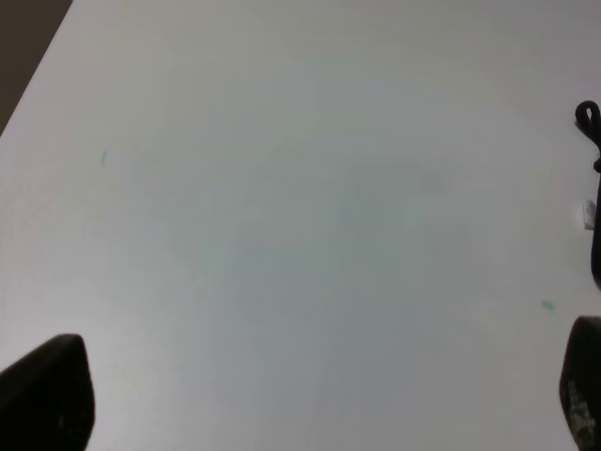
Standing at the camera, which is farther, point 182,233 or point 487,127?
point 487,127

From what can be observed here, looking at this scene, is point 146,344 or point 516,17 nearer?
point 146,344

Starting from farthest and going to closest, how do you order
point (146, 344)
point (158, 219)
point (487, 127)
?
point (487, 127) > point (158, 219) > point (146, 344)

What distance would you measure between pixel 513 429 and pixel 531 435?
0.01 meters

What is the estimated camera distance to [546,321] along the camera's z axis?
389 millimetres

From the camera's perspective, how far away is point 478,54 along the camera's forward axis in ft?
1.73

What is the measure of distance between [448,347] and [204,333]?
0.15 metres

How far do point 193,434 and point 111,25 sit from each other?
34.9cm

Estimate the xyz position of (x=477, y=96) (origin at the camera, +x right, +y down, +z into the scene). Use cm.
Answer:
(15.4, -11.0, 49.7)

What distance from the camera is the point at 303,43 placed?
0.51 metres

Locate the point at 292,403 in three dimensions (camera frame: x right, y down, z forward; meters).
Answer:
(-0.004, 0.106, 0.337)

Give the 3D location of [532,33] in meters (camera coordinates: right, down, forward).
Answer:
(0.224, -0.182, 0.553)

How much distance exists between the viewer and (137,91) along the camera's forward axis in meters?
0.45

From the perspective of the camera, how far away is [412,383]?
1.155ft

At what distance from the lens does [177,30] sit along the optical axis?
498 millimetres

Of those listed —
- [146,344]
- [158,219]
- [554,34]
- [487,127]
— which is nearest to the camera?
[146,344]

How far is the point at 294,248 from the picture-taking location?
0.39 metres

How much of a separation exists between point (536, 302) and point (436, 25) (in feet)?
0.93

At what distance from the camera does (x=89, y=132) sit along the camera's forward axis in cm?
42.8

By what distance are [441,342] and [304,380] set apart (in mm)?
93

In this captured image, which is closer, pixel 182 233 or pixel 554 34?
pixel 182 233

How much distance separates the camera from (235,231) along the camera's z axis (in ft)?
1.30
